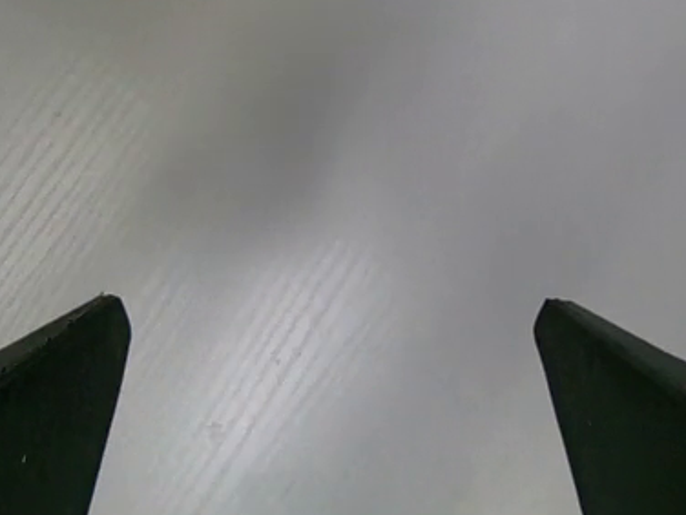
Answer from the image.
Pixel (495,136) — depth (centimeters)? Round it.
Roughly 29 cm.
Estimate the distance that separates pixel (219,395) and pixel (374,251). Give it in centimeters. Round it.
Around 9 cm, point to point.
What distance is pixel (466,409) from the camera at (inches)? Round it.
Maybe 12 in.
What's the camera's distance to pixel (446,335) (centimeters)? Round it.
Its depth is about 30 cm.
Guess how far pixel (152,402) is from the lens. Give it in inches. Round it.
I'd estimate 11 in.
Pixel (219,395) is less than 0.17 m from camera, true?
no
